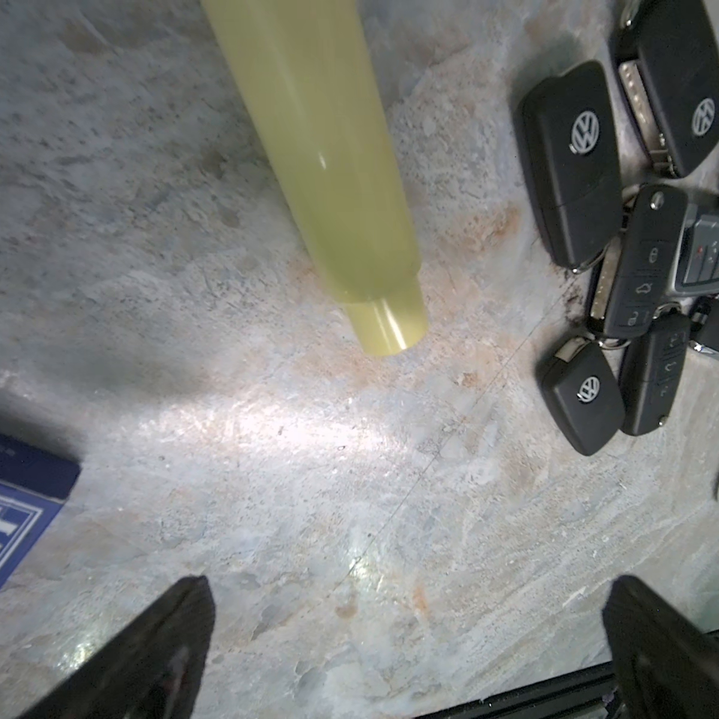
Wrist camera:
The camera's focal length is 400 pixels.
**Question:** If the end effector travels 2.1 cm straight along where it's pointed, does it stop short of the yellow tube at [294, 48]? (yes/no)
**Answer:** yes

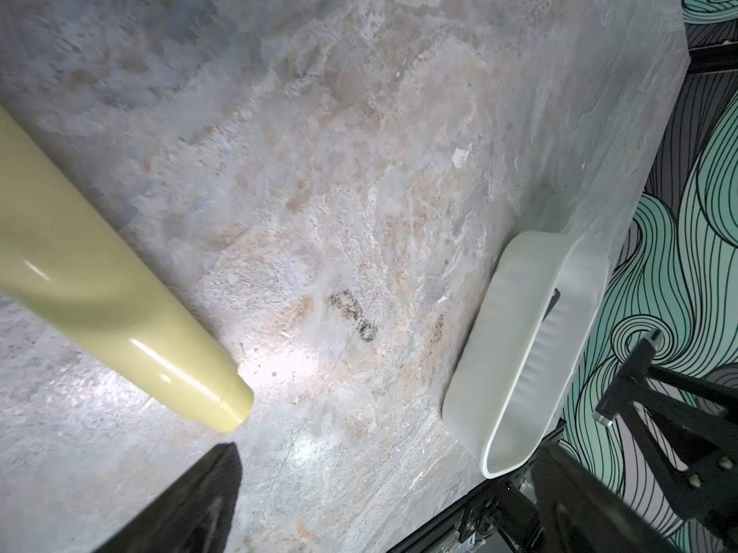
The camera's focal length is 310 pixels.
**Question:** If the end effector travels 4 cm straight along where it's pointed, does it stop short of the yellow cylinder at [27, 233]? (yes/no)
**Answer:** no

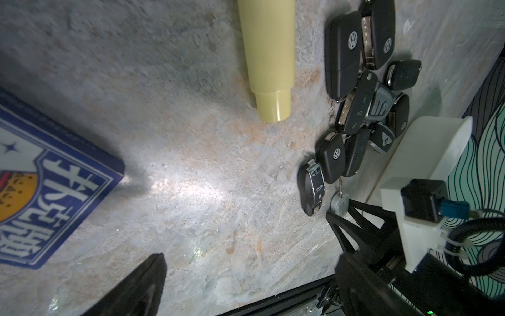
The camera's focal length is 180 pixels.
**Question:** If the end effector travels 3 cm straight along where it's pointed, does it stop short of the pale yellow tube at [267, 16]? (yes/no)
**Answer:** yes

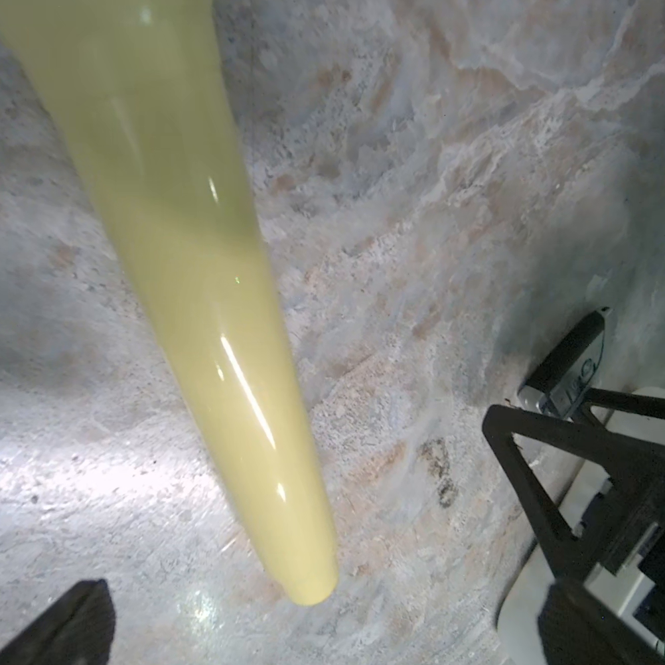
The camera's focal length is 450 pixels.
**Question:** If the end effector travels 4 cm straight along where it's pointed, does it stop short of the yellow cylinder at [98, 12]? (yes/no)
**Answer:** no

